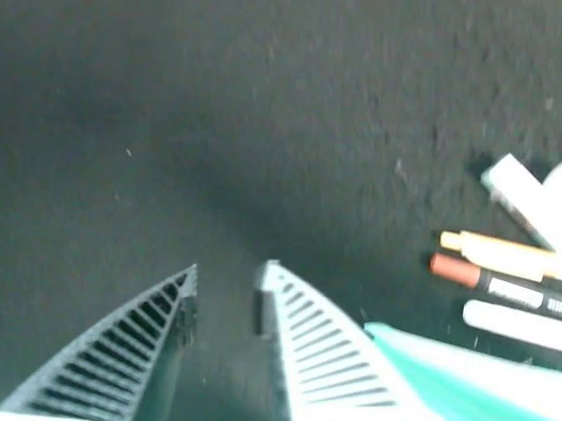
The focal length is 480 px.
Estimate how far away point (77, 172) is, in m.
0.300
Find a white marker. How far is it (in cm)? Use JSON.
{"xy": [525, 324], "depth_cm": 27.0}
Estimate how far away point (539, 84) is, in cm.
28.1
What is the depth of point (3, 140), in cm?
30.5
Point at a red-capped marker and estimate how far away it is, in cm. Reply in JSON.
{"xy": [455, 268], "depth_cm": 27.6}
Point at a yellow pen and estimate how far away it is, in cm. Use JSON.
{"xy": [503, 256], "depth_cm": 27.1}
